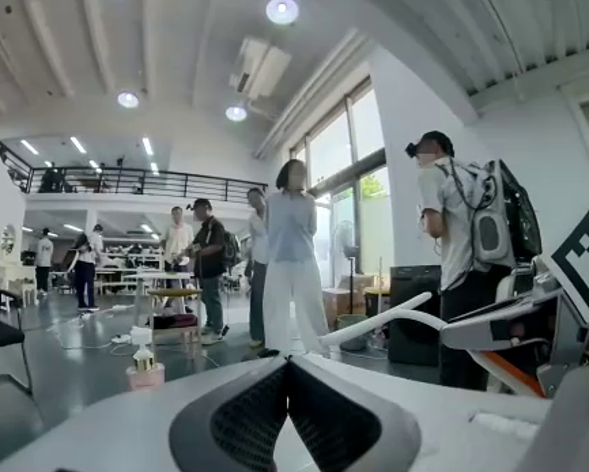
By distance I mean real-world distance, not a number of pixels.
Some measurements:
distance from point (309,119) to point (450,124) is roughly three hundred twenty-seven centimetres
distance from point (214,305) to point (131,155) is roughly four hundred seventy-eight centimetres
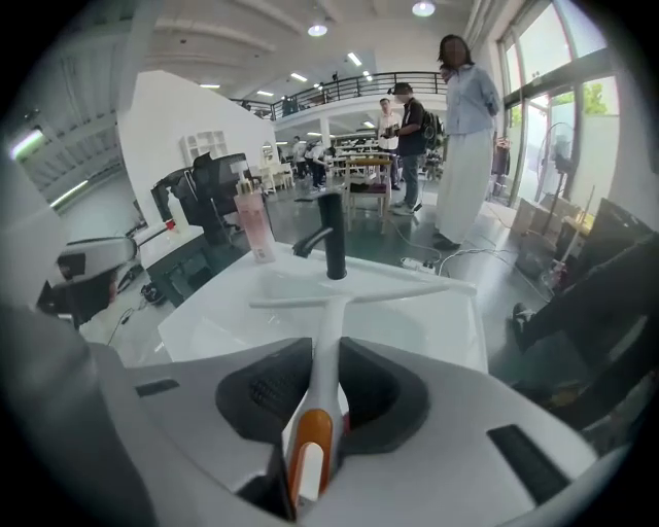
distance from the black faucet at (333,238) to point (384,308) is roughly sixteen centimetres
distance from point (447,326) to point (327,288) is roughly twenty-three centimetres
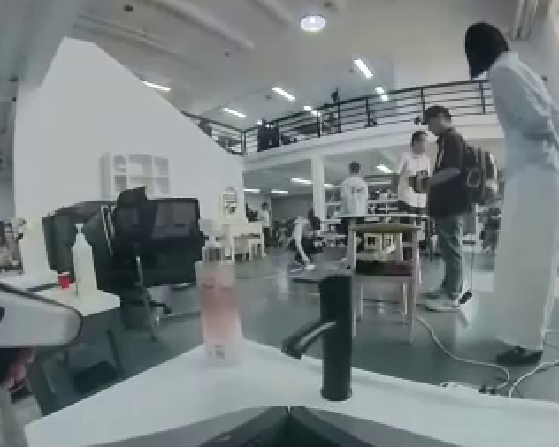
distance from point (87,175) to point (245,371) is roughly three hundred eighty-three centimetres
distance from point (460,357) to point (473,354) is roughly ten centimetres
